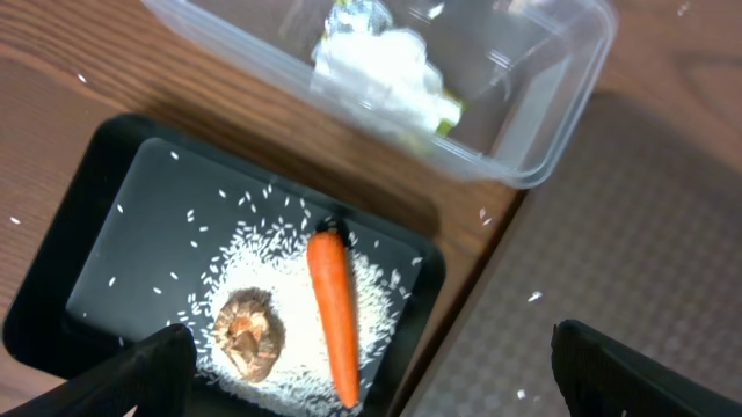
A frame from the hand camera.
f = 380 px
required lateral move for the black tray seen at (50,320) = left
the black tray seen at (50,320) depth (from camera) (centimeters) = 28.2
